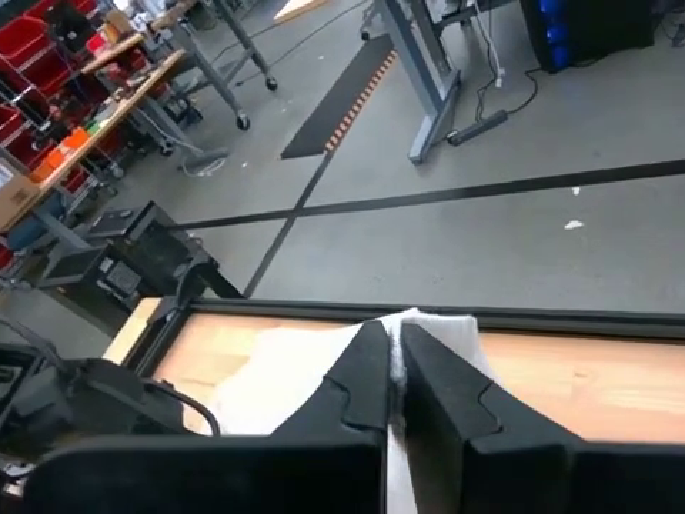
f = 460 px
Depth-wise, pixel (361, 179) or pixel (328, 320): which comes first? Tell me briefly.
Answer: Pretty sure it's pixel (328, 320).
pixel (605, 54) further than 1m from cam
Answer: Yes
Find the distance between pixel (517, 109) and the camera. Answer in metres. Tell me briefly.
Answer: Estimated at 2.14m.
Distance from camera: which is greater, pixel (260, 119) or pixel (347, 413)? Tell me briefly.
Answer: Probably pixel (260, 119).
What depth would a depth sensor at the camera report for pixel (69, 163)? Answer in metres. Tell me briefly.
Answer: 2.76m, roughly.
How far is pixel (347, 413) located from pixel (517, 109)? Answer in metres. Tell me briefly.
Answer: roughly 2.35m
